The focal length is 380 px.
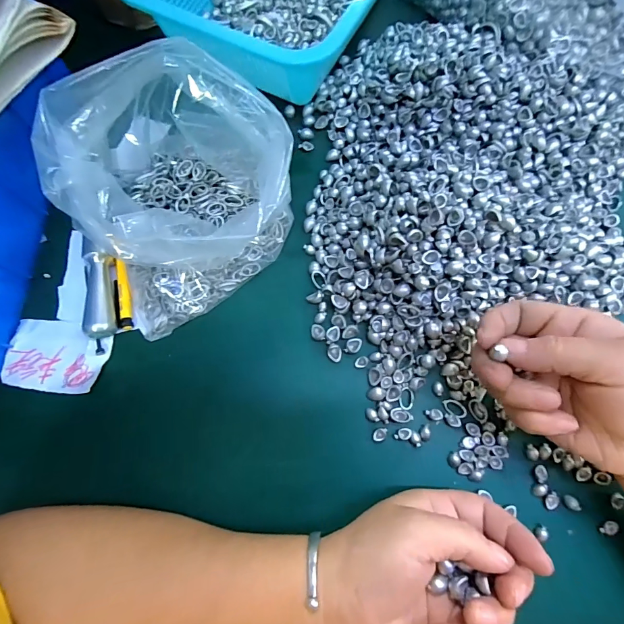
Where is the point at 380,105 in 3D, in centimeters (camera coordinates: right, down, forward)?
(5.7, -17.2, 31.4)

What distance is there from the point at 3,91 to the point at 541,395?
0.359 meters

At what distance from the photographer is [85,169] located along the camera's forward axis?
9.66 inches

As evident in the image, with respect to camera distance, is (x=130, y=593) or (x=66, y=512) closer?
(x=130, y=593)

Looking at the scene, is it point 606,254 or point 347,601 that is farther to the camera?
point 606,254

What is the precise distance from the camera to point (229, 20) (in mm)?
353

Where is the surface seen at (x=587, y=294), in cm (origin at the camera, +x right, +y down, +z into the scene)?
(20.0, -1.3, 27.4)

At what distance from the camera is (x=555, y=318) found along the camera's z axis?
215mm

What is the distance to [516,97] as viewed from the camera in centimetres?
28.5

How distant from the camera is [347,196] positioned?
299mm

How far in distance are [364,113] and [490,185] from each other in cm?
12.3

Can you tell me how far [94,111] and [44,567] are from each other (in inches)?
10.37

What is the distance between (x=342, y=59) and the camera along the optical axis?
34.6cm

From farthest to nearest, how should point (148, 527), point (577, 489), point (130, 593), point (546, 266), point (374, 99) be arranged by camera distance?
point (374, 99), point (546, 266), point (577, 489), point (148, 527), point (130, 593)

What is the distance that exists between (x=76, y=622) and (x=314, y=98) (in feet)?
1.262

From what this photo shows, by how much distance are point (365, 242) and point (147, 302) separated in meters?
0.167

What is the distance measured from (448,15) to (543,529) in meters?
0.423

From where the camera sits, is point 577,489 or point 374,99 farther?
point 374,99

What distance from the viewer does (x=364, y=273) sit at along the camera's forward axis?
0.275 m

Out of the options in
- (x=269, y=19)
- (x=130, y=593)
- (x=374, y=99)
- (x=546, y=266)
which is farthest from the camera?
(x=269, y=19)

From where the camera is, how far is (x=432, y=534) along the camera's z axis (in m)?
0.190

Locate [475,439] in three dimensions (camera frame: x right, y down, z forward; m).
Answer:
(0.112, 0.087, 0.257)

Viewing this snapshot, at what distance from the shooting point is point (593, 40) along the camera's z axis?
296 mm
